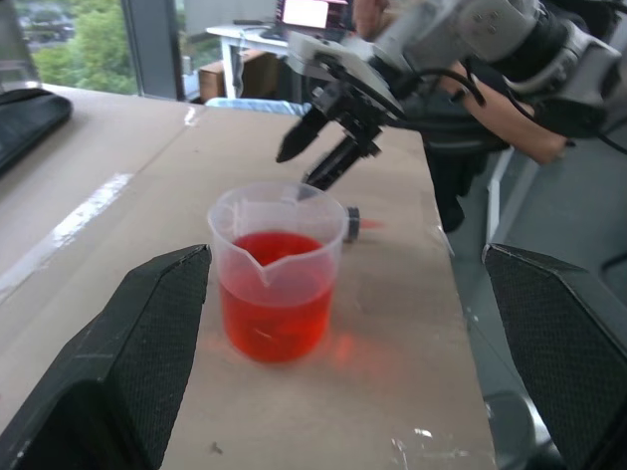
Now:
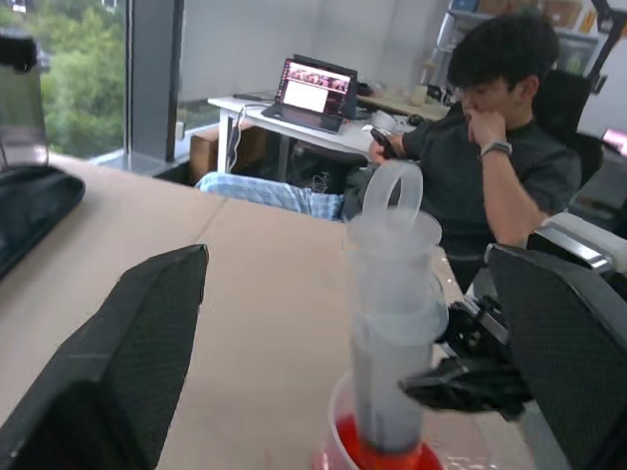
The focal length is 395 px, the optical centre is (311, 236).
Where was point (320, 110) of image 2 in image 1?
[322, 25]
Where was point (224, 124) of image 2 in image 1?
[227, 53]
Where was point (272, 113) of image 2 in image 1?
[271, 33]
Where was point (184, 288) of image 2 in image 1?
on the gripper
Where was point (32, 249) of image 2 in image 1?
[29, 155]
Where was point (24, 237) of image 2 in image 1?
[18, 143]
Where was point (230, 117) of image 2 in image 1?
[231, 44]
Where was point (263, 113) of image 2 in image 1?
[262, 35]
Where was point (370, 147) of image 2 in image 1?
hidden
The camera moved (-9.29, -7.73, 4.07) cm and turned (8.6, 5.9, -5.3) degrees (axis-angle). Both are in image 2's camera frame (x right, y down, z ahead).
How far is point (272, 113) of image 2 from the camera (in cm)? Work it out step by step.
Match in image 1: (271, 33)
Lens distortion: small
Without the rotation = (271, 33) rotated by (-8.6, -5.9, 5.3) degrees = (249, 97)
Shift in x = 249 - 272 = -23 px
Pixels from centre = 249 - 311 = -62 px
Depth = (focal length * move right - pixels from centre * move ahead) / shift = (395 * (-9.29) - (-62) * 4.07) / (-23) = (-3669.55 - (-252.34)) / (-23) = -3417.21 / (-23) = 148.6 cm
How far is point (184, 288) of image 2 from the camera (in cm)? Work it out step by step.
Match in image 1: it moves with the camera, so can't triangulate
Estimated depth: about 8.4 cm
